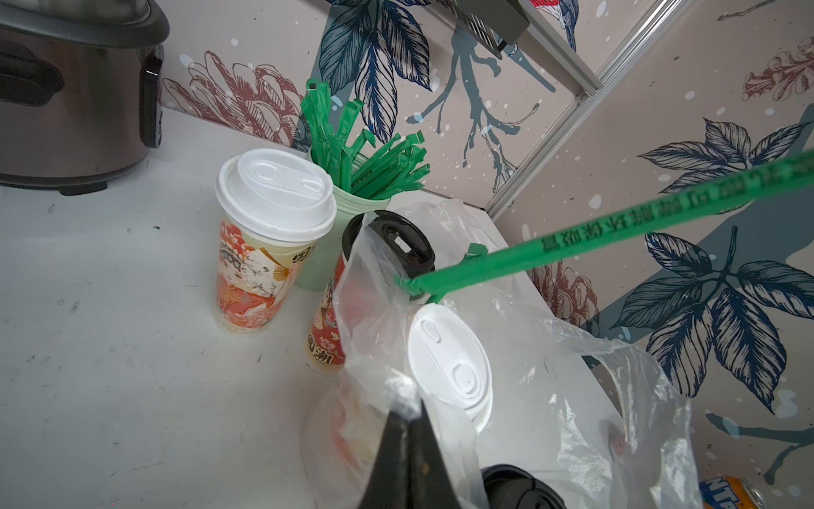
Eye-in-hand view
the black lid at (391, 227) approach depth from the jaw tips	17.2 centimetres.
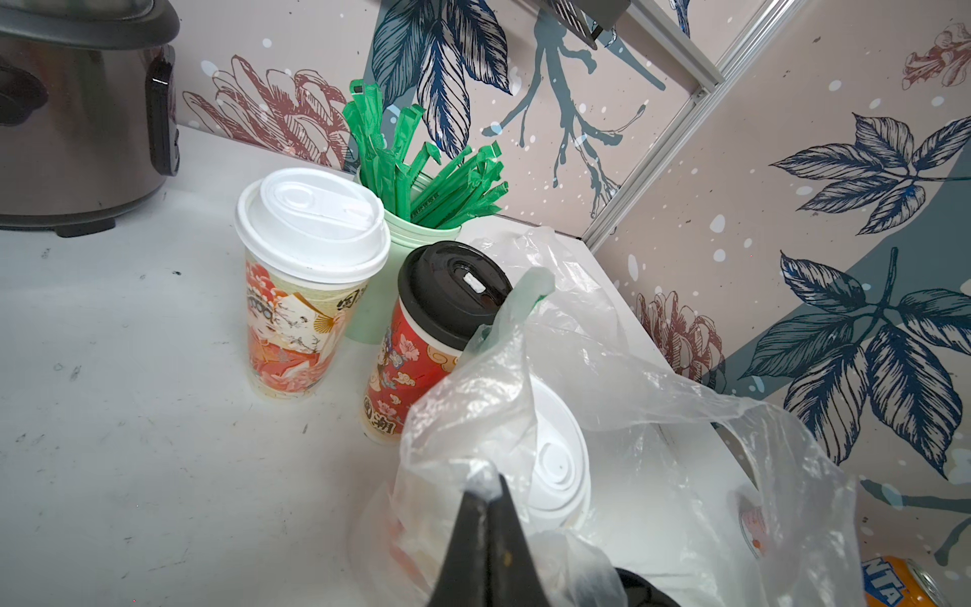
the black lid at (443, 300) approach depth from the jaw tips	12.3 centimetres.
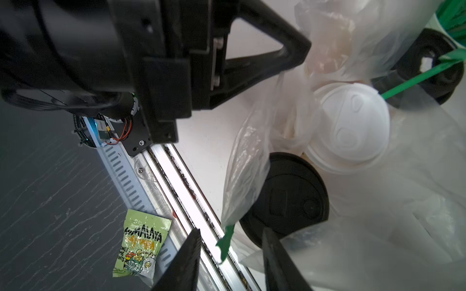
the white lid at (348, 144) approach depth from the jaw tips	7.5 centimetres.
